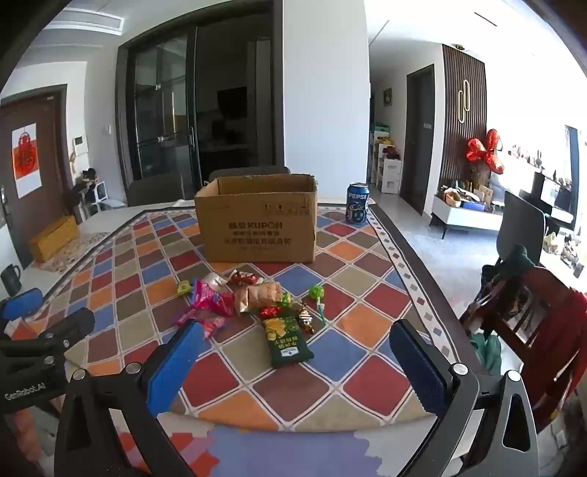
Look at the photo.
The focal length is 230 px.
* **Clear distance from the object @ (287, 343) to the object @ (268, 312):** 13 mm
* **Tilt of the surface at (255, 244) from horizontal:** 85°
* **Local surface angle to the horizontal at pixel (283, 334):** 4°
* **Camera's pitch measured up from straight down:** 63°
